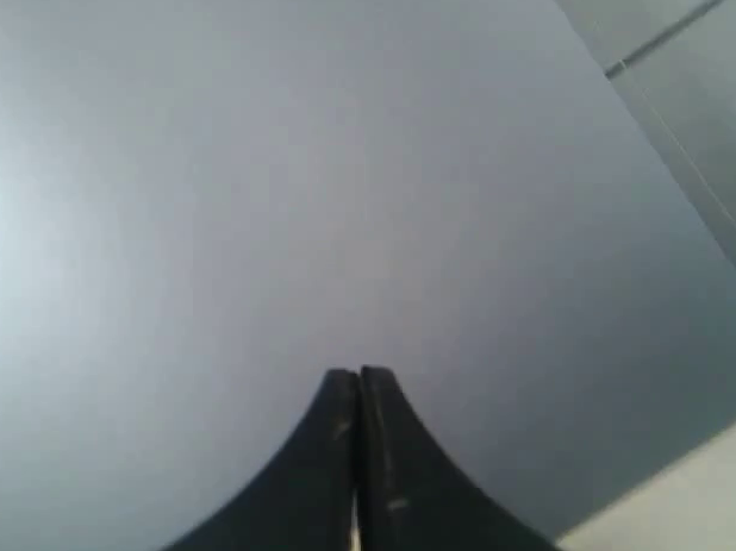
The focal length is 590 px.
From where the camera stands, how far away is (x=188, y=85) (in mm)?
818

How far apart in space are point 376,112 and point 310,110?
0.097 metres

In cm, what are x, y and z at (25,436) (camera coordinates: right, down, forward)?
(-45.1, 21.1, 78.6)

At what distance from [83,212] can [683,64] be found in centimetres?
87.3

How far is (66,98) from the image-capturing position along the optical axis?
31.44 inches

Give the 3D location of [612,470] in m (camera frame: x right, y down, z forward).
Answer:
(0.355, 0.283, 0.876)

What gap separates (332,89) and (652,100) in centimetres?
48.2

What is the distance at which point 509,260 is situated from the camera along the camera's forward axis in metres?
0.871

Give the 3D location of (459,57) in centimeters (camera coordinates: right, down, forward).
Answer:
(13.6, -32.6, 87.0)

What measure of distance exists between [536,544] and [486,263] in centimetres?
82.0

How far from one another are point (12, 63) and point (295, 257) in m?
0.464

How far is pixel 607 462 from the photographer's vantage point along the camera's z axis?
87.6cm

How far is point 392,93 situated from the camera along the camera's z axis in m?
0.857

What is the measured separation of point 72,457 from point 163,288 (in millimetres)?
252

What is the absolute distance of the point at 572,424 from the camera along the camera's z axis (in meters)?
0.874

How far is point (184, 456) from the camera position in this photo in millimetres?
824

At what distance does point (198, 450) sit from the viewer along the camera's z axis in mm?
827

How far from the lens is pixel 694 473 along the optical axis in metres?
0.611
